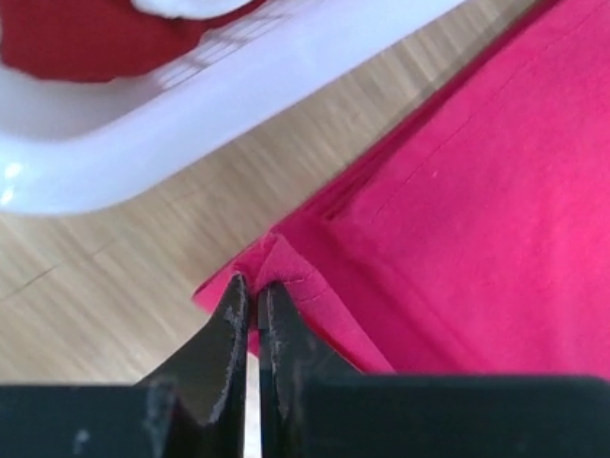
Operator: Which is farther from the spot the photo was taken from, the point at 223,128 or the point at 489,21?
Options: the point at 223,128 | the point at 489,21
Robot: the point at 489,21
Operator: nearer the camera? the point at 22,245 or the point at 418,286
Options: the point at 22,245 | the point at 418,286
Robot: the point at 22,245
Operator: Need depth of the point at 416,181 from the camera.
Options: 22.7 cm | 53.7 cm | 82.7 cm | 34.9 cm
Robot: 22.7 cm
Operator: Could you estimate how far the point at 64,357 is from the camera?
Options: 42.6 cm | 21.2 cm
Robot: 21.2 cm
Operator: At what distance from the camera does the point at 367,313 appear?
Options: 32.9 cm | 23.2 cm
Robot: 23.2 cm
